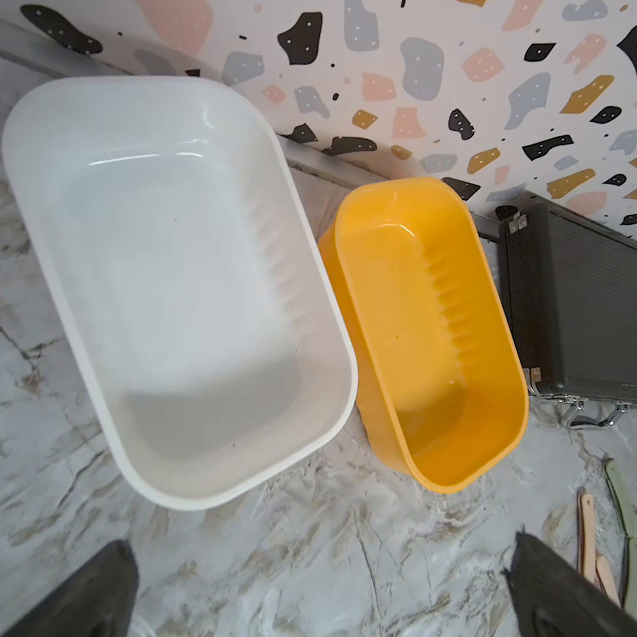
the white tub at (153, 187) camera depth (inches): 11
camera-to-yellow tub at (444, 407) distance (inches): 16
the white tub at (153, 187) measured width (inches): 6
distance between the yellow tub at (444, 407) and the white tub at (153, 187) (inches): 13
